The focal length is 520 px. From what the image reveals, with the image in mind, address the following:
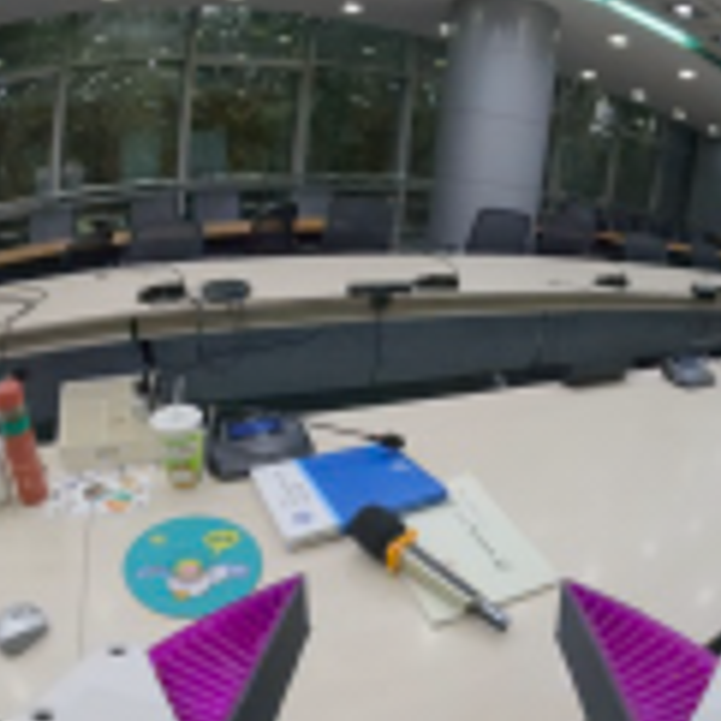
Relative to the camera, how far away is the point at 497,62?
379.9 cm

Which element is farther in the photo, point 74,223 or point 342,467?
point 74,223

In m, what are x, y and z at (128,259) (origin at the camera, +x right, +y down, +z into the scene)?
(-1.450, -0.632, 2.956)

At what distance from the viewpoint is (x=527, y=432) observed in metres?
1.135

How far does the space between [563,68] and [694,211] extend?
508.7cm

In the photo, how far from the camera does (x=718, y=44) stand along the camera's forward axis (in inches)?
148.13

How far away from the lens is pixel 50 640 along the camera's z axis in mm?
530

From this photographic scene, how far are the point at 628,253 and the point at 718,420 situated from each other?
3267 mm

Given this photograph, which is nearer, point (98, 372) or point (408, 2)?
point (98, 372)

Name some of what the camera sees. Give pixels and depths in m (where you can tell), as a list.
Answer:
- cream table (664, 491): 0.909 m
- mouse (20, 634)
- round teal mat (187, 569): 0.700 m

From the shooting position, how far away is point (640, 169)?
7700 millimetres

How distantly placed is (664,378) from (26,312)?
2441mm

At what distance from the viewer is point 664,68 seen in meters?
4.731

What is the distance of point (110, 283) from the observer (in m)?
2.252

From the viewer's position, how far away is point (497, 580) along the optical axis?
69.1 centimetres

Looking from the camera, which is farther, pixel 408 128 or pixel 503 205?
pixel 408 128

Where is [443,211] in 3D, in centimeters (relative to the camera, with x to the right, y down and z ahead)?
(71.9, -134.8, 452.1)

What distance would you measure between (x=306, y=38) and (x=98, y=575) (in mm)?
5769
